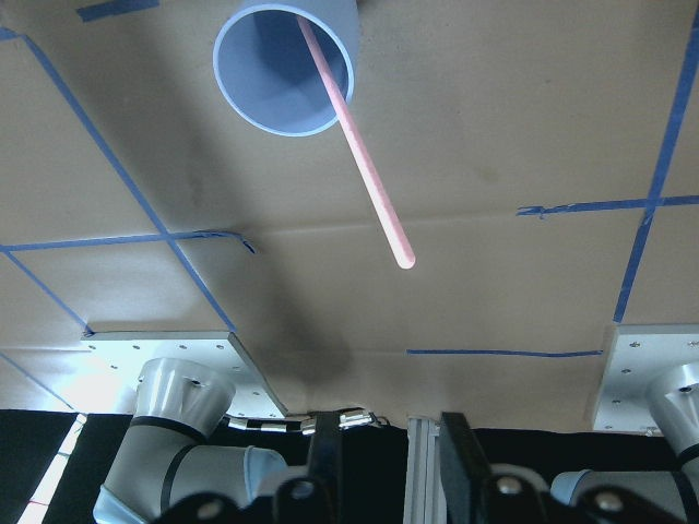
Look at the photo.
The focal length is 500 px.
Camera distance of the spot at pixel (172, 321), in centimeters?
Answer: 70.8 centimeters.
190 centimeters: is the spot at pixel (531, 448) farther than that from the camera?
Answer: No
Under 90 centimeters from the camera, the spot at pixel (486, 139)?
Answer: Yes
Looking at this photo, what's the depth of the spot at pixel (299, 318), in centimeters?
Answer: Depth: 65.4 centimeters.
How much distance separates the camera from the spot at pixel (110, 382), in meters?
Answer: Roughly 0.899 meters from the viewpoint.
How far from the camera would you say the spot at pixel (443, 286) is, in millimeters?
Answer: Looks like 564 millimeters.
